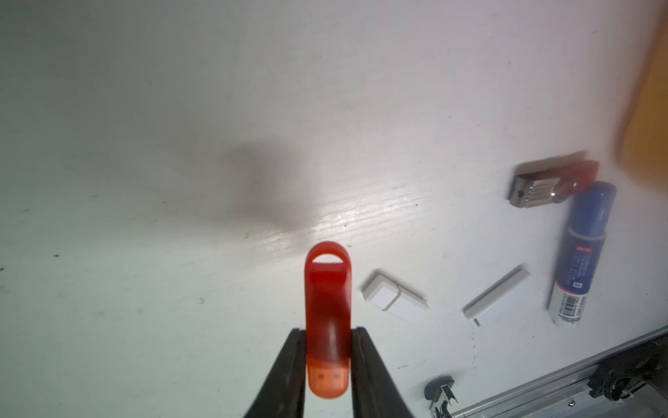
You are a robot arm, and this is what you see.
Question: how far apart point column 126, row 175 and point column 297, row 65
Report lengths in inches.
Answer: about 3.2 inches

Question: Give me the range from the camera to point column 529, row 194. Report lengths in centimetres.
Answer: about 13.4 centimetres

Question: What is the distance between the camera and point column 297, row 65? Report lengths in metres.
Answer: about 0.091 metres

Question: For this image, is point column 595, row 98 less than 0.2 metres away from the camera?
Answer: yes

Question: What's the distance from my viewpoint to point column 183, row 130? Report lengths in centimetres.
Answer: about 9.2 centimetres

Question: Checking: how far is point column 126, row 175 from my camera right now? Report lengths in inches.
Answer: about 3.7 inches

